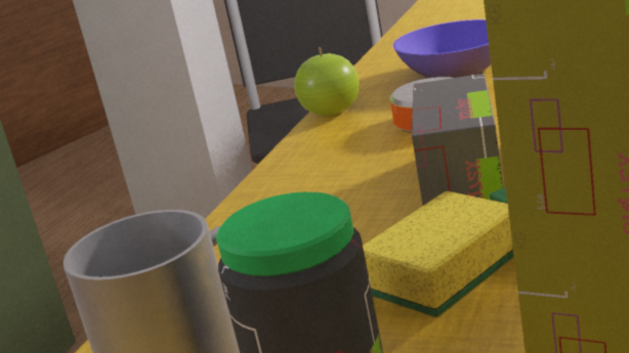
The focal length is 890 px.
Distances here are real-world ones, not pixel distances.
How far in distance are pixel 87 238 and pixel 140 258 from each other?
0.138 ft

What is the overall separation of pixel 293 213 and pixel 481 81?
359 mm

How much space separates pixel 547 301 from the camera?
430 mm

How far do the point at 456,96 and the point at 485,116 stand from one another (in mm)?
63

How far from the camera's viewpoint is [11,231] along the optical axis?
223.1 cm

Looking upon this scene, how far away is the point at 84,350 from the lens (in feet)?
2.10

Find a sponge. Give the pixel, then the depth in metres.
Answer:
(439,253), 0.595 metres

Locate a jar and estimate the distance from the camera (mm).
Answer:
[302, 310], 462 mm

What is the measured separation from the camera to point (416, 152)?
706 mm

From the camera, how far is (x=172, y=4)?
2.04 metres

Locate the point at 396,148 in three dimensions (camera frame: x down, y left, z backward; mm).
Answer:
(-28, -83, -886)

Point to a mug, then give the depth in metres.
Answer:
[155,313], 0.519 metres

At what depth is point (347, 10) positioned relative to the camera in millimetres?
2496

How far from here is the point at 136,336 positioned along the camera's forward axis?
0.52 meters

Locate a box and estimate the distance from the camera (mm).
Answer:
(455, 138), 698 mm

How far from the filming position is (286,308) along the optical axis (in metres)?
0.46

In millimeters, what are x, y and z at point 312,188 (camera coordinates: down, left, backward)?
(12, 1, -833)
